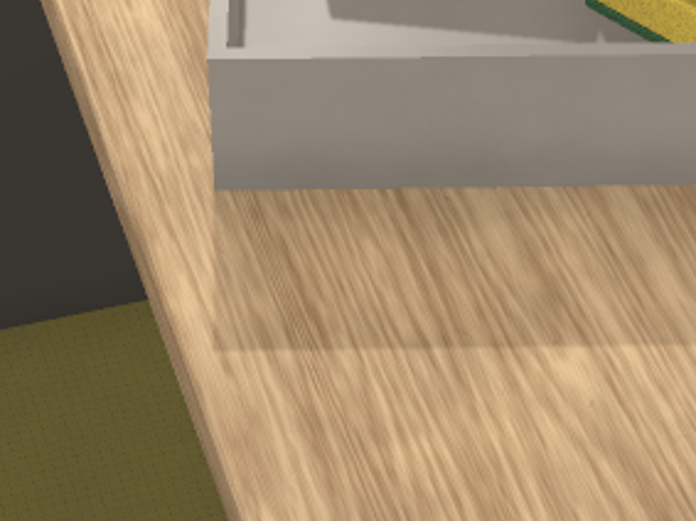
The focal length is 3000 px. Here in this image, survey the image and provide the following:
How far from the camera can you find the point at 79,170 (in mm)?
2318

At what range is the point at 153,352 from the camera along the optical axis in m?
2.379

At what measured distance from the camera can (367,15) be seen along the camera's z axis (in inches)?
57.03

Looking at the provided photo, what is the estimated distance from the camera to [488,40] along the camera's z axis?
4.701ft
